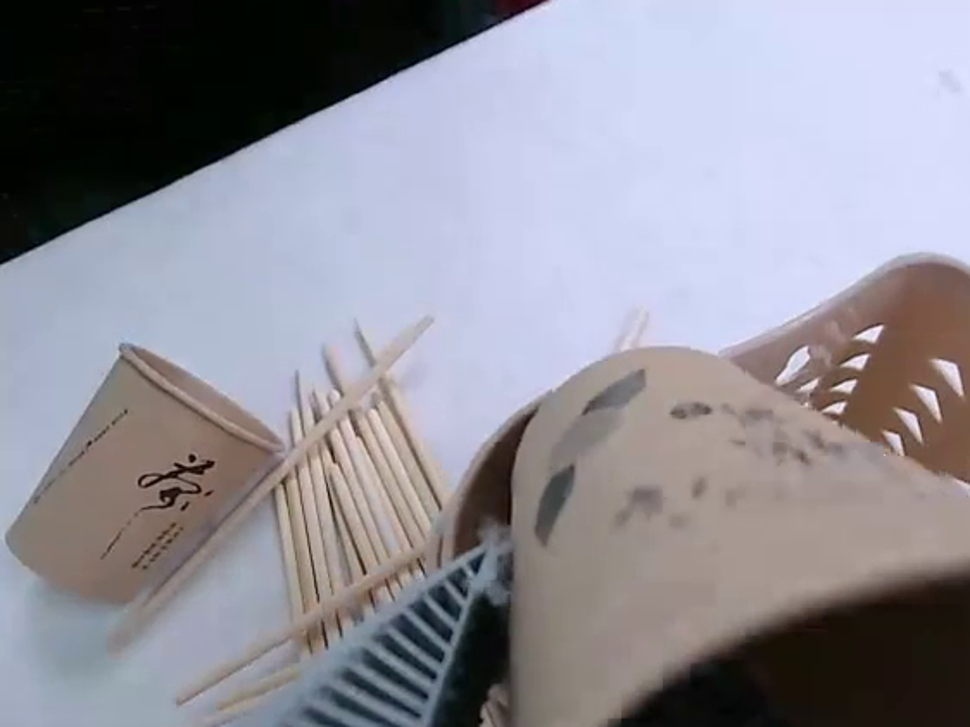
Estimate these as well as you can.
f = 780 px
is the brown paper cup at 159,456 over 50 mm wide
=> yes
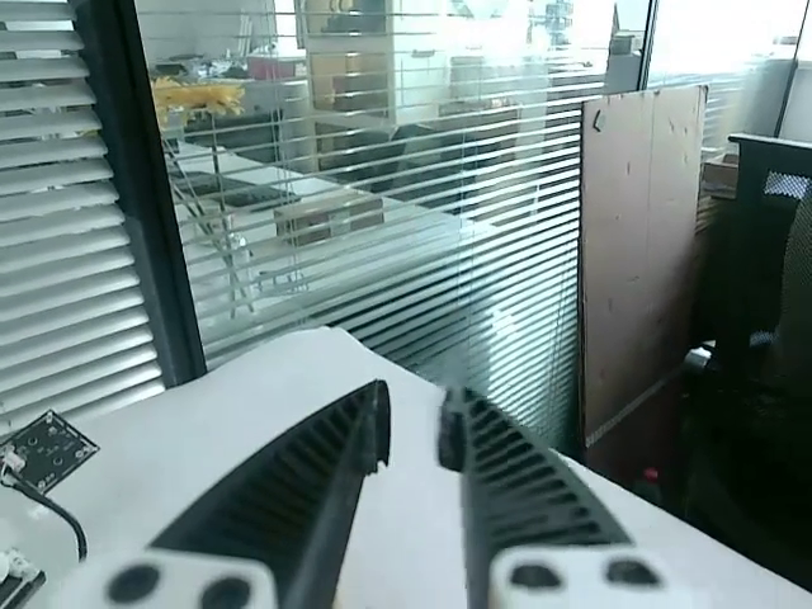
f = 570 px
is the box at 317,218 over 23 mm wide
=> yes
